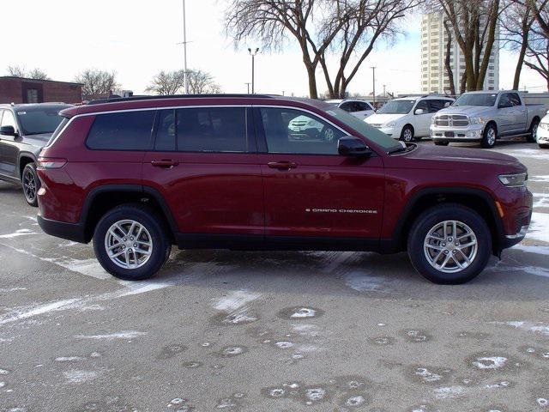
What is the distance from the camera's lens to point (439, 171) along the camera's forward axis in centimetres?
588

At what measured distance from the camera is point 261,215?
20.1ft

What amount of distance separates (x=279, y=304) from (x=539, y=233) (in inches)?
166

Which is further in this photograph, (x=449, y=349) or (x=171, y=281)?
(x=171, y=281)

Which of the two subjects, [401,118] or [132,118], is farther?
[401,118]

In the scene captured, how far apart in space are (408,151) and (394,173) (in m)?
0.63

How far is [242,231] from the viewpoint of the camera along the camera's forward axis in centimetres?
618

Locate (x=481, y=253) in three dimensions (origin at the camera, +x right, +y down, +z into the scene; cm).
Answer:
(194, 45, 590)

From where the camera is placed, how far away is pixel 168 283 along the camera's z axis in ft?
20.8

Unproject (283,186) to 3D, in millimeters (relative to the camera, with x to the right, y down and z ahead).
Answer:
(86, -185, 6027)

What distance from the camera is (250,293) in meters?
5.96

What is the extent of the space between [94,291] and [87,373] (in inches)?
78.2

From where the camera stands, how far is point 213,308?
218 inches

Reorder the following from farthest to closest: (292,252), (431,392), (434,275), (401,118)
1. (401,118)
2. (292,252)
3. (434,275)
4. (431,392)

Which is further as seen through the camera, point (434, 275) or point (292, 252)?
point (292, 252)

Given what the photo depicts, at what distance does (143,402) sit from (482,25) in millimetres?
39669

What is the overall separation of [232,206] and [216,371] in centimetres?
223

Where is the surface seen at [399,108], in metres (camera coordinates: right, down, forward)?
(4.53, -3.53, 22.86)

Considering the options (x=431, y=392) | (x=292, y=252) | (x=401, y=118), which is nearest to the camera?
(x=431, y=392)

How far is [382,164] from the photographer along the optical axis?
5941 mm

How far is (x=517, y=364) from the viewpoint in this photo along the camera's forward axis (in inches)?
165

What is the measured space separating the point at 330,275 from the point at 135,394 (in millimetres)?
2971

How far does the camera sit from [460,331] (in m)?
4.81
